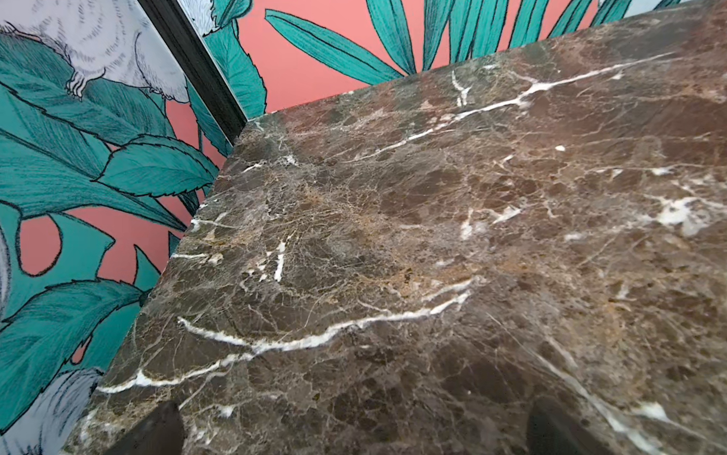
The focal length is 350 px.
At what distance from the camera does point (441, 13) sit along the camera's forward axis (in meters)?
0.40

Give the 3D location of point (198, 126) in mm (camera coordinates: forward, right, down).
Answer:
(479, -232, -132)

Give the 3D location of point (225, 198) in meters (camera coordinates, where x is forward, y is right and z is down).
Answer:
(0.377, -0.151, -0.030)

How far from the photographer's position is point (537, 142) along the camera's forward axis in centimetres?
28.1

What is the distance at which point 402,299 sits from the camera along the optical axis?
23.1 cm

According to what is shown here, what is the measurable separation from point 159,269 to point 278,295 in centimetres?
21.7

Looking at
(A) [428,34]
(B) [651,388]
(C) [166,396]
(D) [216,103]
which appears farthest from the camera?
(D) [216,103]

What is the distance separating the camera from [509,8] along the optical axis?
0.39 meters

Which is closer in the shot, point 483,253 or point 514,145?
point 483,253

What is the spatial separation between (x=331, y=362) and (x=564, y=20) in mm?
421

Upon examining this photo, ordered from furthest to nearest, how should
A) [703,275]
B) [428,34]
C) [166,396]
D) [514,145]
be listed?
[428,34] > [514,145] > [166,396] > [703,275]

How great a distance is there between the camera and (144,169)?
38.9 centimetres

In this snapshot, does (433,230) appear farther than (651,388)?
Yes

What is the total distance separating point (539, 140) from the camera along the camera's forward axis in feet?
0.92

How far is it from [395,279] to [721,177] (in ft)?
0.66

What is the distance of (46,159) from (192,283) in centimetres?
16.4

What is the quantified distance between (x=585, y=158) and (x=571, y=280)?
0.10m

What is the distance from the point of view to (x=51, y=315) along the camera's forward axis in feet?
0.95

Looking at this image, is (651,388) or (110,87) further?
(110,87)

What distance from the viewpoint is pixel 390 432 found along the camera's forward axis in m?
0.18

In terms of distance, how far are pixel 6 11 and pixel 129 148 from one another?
0.14 m

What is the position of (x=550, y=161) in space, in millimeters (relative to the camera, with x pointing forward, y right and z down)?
(264, 138, -46)

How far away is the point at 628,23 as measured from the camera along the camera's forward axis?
0.34 m
